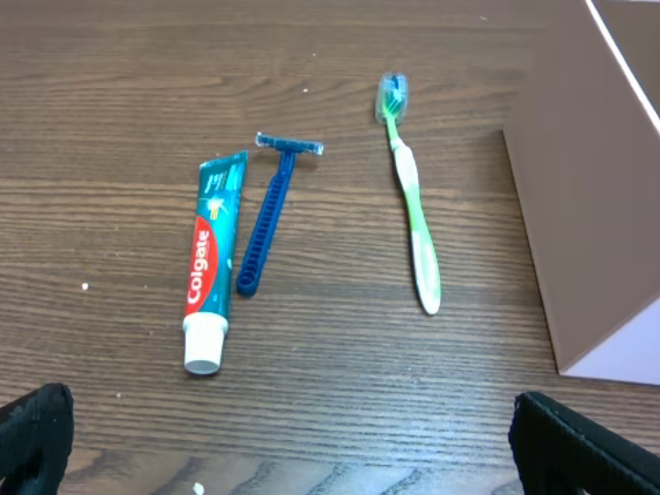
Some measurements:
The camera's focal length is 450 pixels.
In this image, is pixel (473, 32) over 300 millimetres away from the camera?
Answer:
yep
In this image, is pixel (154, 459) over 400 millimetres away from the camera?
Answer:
nope
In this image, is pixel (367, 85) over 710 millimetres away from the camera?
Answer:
nope
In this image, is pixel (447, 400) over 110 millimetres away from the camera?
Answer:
yep
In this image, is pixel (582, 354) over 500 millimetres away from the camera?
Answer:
nope
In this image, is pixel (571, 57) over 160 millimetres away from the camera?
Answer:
yep
